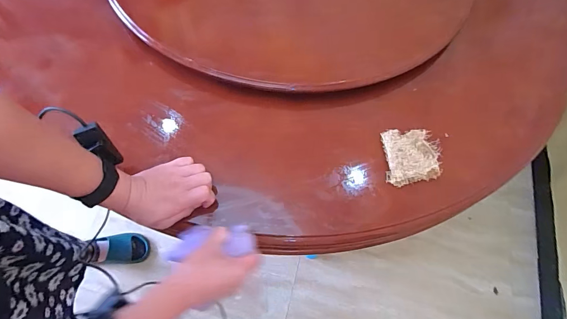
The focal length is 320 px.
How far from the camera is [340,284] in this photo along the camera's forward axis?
1.188 meters

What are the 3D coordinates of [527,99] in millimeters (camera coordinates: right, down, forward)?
(468, -114, 611)

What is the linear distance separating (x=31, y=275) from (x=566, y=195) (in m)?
1.652

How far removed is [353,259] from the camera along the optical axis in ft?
3.985

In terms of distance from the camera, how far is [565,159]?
1227mm

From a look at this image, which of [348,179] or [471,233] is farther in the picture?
[471,233]

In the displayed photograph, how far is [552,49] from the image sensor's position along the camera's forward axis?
0.658 metres

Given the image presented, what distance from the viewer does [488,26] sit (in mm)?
667

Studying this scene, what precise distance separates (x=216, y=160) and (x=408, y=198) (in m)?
0.318

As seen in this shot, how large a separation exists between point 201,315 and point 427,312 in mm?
812

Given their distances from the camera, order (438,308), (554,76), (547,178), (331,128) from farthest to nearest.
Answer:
(547,178), (438,308), (554,76), (331,128)

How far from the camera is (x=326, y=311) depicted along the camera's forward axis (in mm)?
1162

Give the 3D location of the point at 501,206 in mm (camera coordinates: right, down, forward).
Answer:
(972, 211, 1434)

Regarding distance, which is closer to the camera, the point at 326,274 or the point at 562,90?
the point at 562,90

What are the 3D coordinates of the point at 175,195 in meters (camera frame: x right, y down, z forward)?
(-0.154, 0.051, 0.456)

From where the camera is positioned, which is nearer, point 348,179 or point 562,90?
point 348,179

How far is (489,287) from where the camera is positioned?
1.210 m

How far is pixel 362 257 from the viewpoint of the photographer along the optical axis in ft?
3.995

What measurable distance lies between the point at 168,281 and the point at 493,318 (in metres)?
1.275

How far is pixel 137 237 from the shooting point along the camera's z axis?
1.190 m

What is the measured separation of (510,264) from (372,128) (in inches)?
42.20

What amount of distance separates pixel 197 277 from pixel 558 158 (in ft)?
4.842

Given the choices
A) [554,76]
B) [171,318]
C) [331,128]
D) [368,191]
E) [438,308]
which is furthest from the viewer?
[438,308]
